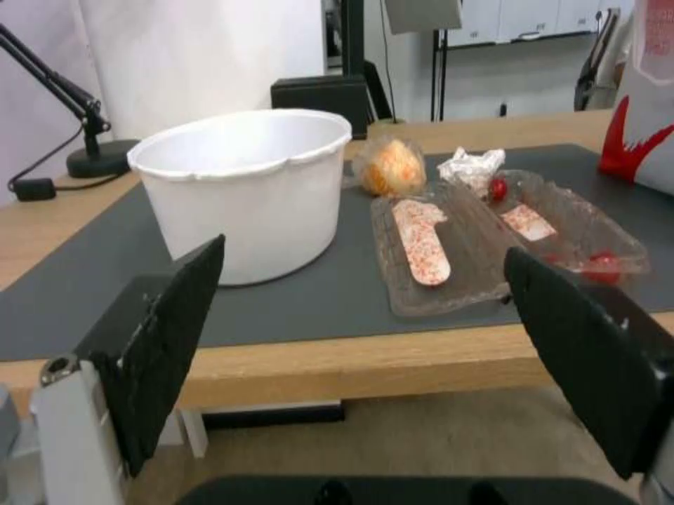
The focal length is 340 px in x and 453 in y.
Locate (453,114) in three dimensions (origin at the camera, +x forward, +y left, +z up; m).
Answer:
(2.991, -1.033, 0.922)

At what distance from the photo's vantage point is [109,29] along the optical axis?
775 millimetres

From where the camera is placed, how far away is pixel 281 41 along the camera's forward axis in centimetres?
78.7

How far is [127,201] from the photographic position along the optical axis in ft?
1.67

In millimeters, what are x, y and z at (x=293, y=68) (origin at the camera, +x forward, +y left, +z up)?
(804, 102, 330)

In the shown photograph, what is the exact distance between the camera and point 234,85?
0.82 m

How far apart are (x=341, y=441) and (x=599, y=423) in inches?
44.17

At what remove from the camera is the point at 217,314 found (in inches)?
11.61

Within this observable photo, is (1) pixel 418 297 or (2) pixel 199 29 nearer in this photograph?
(1) pixel 418 297

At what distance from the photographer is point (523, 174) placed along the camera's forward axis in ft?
1.37

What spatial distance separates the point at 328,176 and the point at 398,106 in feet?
9.27

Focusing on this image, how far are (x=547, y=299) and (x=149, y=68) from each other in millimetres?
932

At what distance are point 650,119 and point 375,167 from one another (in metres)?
0.33

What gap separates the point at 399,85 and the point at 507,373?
2.91 m

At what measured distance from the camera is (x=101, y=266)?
1.209 feet

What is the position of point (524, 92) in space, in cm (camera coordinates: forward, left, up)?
(294.2, -163.7, 105.7)

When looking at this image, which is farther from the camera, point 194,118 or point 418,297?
point 194,118

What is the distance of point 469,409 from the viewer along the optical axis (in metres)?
1.18

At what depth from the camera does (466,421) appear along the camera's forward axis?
1.15 metres

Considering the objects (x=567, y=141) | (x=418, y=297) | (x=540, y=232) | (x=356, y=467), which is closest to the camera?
(x=418, y=297)

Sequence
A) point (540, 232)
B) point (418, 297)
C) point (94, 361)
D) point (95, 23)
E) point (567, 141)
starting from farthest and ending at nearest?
point (95, 23)
point (567, 141)
point (540, 232)
point (418, 297)
point (94, 361)

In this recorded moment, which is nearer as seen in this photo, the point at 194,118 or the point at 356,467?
the point at 194,118

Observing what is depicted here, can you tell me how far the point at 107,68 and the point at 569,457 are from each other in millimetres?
1507
